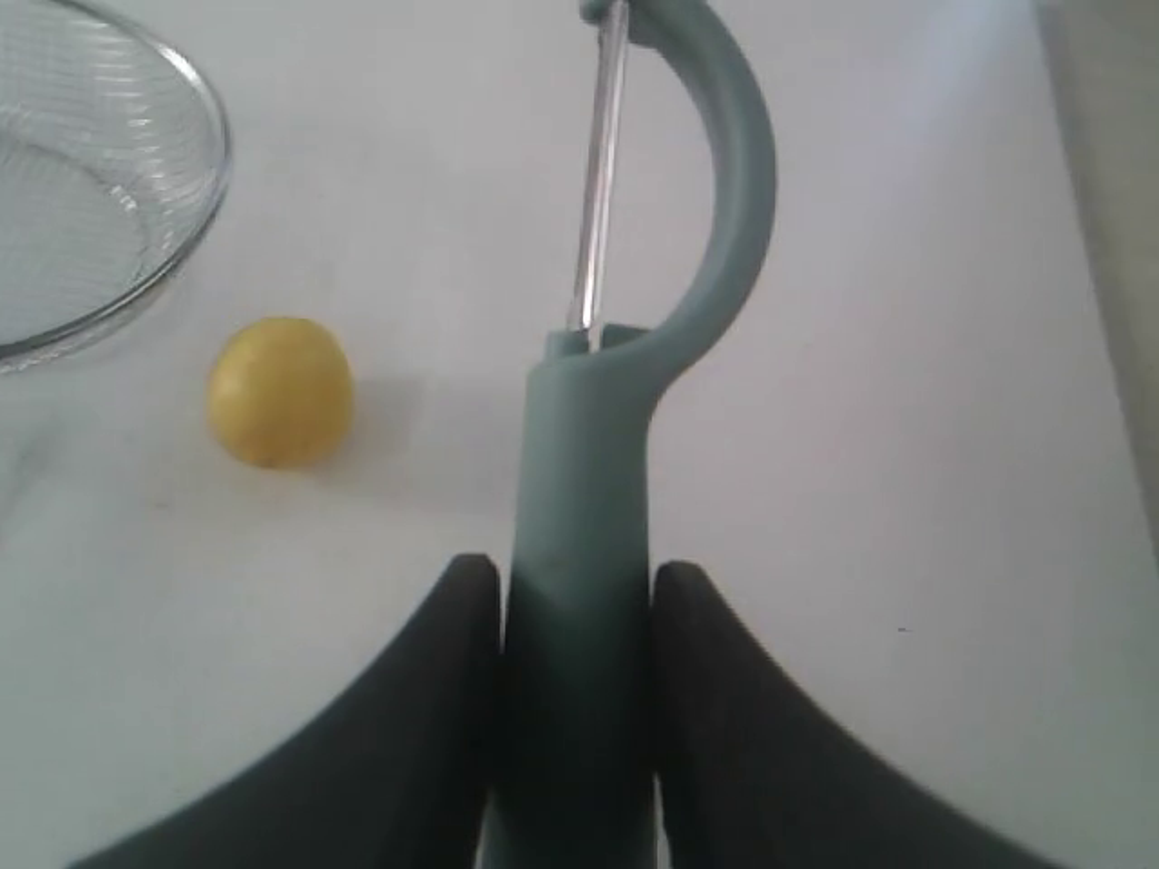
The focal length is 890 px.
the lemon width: 2.2 in
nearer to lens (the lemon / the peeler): The peeler
